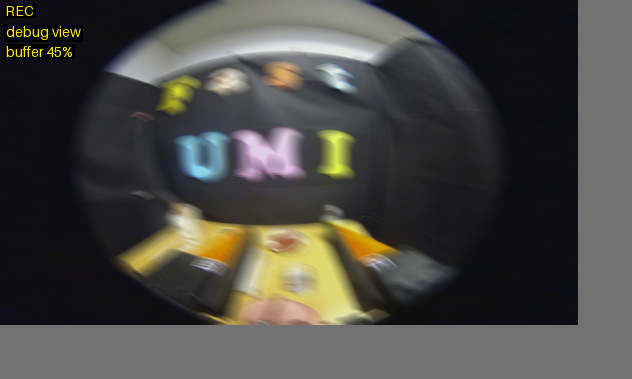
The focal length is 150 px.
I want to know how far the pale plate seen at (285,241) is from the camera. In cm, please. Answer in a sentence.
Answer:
The camera is 59.1 cm from the pale plate seen at (285,241).
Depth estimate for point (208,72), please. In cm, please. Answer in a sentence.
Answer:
I'd say 70.5 cm.
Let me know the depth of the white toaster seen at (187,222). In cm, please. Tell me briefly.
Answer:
Somewhere near 52.7 cm.
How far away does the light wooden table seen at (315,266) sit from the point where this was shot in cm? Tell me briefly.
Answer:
Roughly 42.9 cm from the viewpoint.
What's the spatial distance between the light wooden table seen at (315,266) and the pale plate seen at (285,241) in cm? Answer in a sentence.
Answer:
That's roughly 20.5 cm.
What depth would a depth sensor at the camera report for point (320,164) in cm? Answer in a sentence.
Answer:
It's 85.2 cm away.
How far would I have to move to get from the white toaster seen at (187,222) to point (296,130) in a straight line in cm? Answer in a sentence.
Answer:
They're about 80.9 cm apart.
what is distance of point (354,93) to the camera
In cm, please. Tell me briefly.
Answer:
Depth: 83.1 cm.
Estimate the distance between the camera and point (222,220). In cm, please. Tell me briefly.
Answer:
Depth: 83.0 cm.
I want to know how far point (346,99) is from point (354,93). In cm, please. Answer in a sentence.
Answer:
It's about 11.4 cm.
